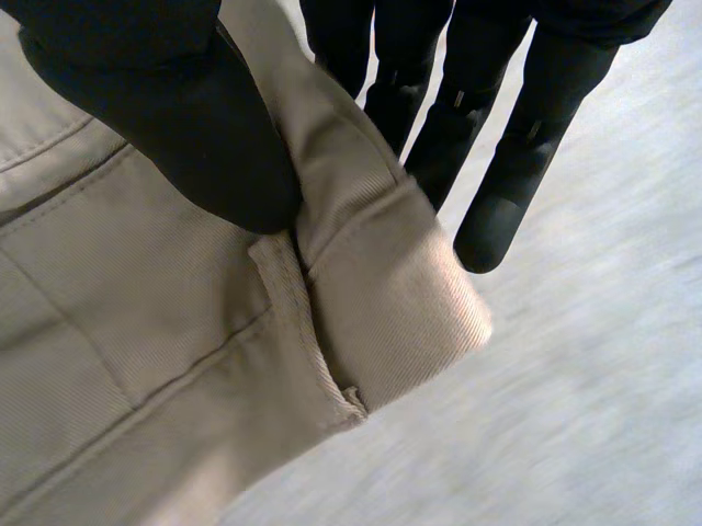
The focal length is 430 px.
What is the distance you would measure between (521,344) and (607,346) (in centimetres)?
11.9

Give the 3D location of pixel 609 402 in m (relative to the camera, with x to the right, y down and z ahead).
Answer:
(0.327, 0.179, 0.534)

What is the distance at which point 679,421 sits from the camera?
1.741ft

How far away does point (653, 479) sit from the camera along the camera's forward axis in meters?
0.513

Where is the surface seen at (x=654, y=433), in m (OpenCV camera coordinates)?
(0.378, 0.215, 0.527)

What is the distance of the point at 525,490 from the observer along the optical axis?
499 millimetres

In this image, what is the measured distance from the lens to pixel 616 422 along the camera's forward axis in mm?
529

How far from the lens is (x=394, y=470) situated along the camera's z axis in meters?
0.471

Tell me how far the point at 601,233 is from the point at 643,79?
0.247 meters

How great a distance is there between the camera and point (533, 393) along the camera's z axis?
0.525 m

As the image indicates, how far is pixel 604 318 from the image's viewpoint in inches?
21.97

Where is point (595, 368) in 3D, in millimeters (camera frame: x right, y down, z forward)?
(314, 139, 543)

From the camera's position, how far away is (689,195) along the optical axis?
23.75 inches

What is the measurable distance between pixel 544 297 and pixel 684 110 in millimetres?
361

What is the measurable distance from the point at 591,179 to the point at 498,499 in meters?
0.434

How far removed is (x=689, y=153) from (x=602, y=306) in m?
0.272

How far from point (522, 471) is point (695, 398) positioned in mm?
248

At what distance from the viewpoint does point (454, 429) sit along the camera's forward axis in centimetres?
49.4
